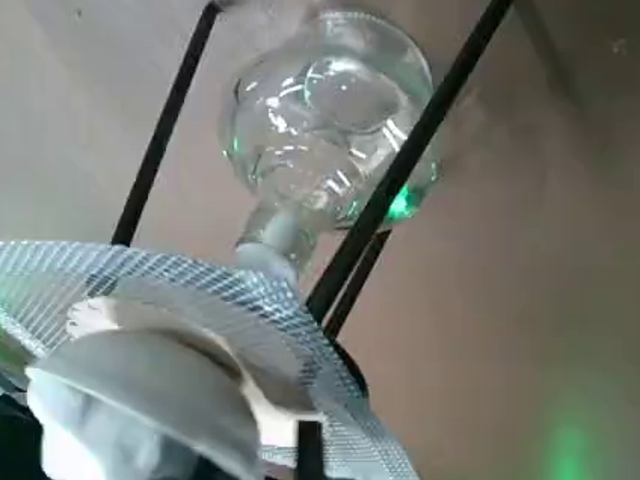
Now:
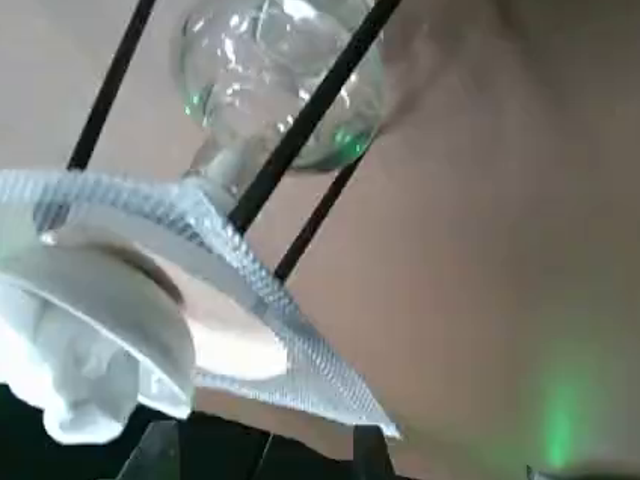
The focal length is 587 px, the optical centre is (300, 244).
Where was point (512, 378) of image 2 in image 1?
[528, 430]
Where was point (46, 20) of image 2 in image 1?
[72, 65]
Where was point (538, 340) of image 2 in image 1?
[559, 394]
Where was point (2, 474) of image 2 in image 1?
out of view
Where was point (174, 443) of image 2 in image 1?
on the gripper
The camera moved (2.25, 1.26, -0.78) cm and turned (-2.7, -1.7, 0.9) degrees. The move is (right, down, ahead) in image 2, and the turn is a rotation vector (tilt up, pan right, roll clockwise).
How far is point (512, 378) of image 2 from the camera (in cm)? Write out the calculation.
Same point in image 1: (528, 430)
Lens distortion: small
Without the rotation = (528, 430) rotated by (2.7, 1.7, -0.9) degrees = (548, 398)
Shift in x = 548 - 512 = 36 px
Pixels from centre = 548 - 300 = 248 px
Depth = (focal length × move right - pixels from centre × move ahead) / shift = (587 × 2.25 - 248 × (-0.78)) / 36 = (1320.75 - (-193.44)) / 36 = 1514.19 / 36 = 42.1 cm
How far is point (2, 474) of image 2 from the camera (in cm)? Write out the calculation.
Same point in image 1: out of view, so can't triangulate
Depth by eye ≈ 96.4 cm
